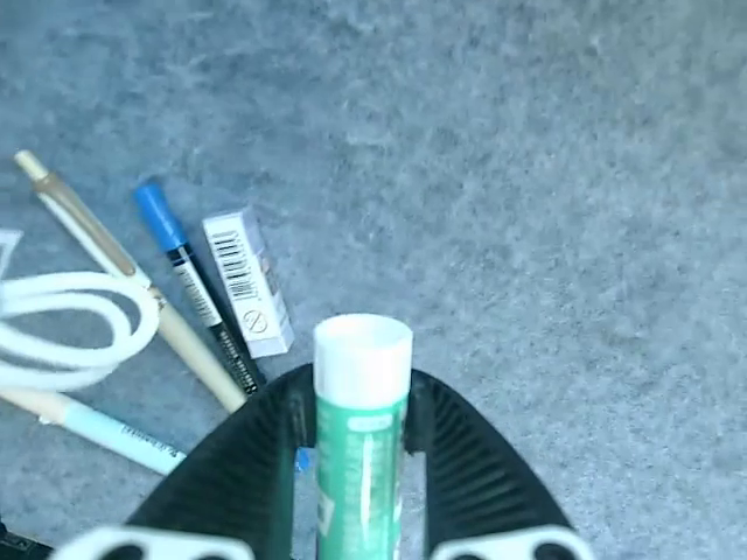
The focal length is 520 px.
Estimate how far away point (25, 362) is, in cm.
23.4
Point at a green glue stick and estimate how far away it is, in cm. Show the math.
Pixel: (362, 350)
Opposite edges: (318, 436), (402, 436)
Size in pixels = 402 − 318 = 84 px
Actual size ≈ 1.8 cm
Depth = focal length × actual size ÷ size in pixels = 520 × 1.8 ÷ 84 = 11.1 cm
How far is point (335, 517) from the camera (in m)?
0.115
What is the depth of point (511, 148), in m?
0.200
